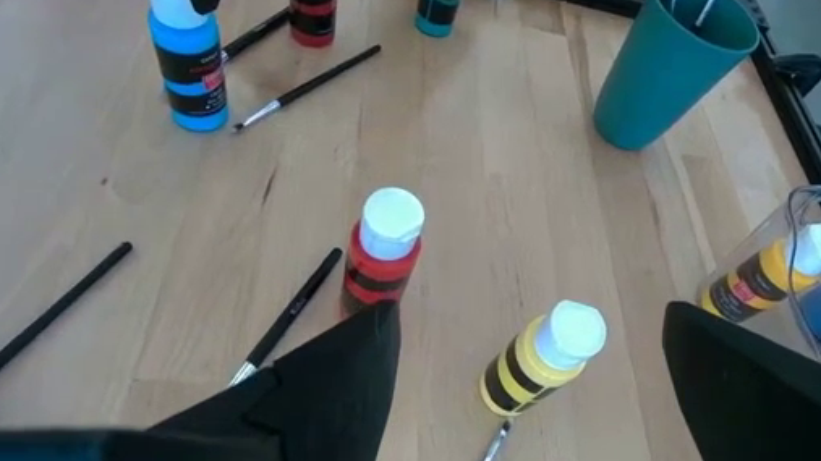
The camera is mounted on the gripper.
[request] Is the gripper lined up with the yellow bottle at (549, 350) to within 2 inches? True or false?
[reply] False.
[request] How far left or right of the fingertips is the red bottle at (384, 254)? Tell me briefly.
[reply] Best guess: 2.3 inches left.
[request] How much more forward travel do the fingers need to be level with the yellow bottle at (549, 350)? Tell me briefly.
[reply] Roughly 4.1 inches.
[request] Tell me the distance from the camera to the red bottle at (384, 254). Tell me briefly.
[reply] Maybe 9.4 inches.
